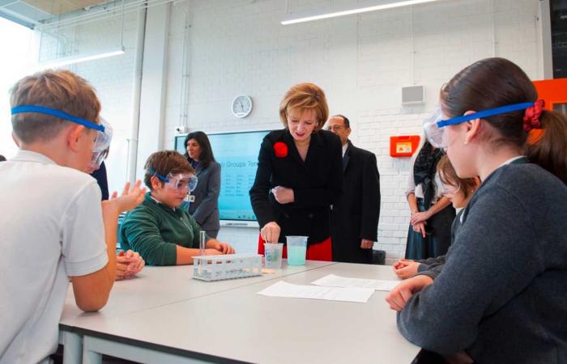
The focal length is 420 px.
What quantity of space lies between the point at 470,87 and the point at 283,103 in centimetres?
117

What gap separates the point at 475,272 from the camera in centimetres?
74

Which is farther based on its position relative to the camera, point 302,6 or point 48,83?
point 302,6

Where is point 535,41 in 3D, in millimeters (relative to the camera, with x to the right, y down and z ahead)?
(2289, -1279, 3846)

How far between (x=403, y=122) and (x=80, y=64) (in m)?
4.92

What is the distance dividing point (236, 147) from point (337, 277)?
3664 mm

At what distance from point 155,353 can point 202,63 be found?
5.13 metres

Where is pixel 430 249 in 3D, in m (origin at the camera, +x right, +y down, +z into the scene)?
(0.91, 0.42, 2.61)

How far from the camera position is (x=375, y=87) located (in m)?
4.44

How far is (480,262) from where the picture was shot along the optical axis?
74 cm

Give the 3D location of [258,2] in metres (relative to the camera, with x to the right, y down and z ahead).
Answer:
(-0.30, -2.21, 5.20)

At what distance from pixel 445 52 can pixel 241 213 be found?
2.77m

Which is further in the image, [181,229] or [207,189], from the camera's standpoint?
[207,189]

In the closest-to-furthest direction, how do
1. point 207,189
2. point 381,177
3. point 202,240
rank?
1. point 202,240
2. point 207,189
3. point 381,177

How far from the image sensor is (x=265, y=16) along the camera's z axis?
16.9 feet

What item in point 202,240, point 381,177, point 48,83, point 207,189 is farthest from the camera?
point 381,177

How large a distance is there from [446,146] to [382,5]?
3.15 meters

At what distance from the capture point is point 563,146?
0.87 metres

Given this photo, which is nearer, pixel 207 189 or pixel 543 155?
pixel 543 155

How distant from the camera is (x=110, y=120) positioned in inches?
235

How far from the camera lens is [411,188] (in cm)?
295

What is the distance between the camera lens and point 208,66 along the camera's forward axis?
545 centimetres

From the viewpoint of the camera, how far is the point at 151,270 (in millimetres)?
1644
